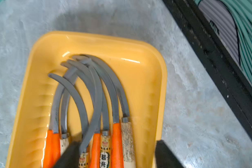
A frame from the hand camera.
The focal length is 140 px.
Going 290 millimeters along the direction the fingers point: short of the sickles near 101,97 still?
No
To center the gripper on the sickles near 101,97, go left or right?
Left
